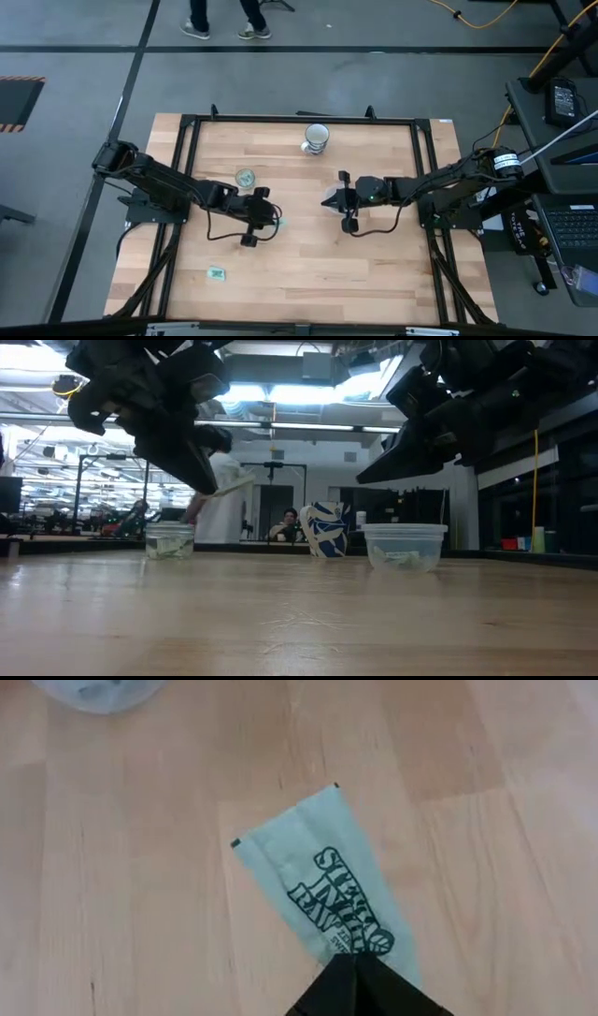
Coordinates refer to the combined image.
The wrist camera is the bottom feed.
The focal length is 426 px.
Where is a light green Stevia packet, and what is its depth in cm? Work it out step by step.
Location: (316, 883)
Edge pixels: (295, 931), (385, 880)
Size in the image = √((385 - 295)² + (931 - 880)²) = 103 px
Physical size ≈ 2.6 cm
Depth = focal length · physical size / size in the image = 426 · 2.6 / 103 = 10.8 cm
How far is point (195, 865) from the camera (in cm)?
20.2
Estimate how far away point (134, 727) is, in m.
0.232
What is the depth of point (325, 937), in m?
0.106
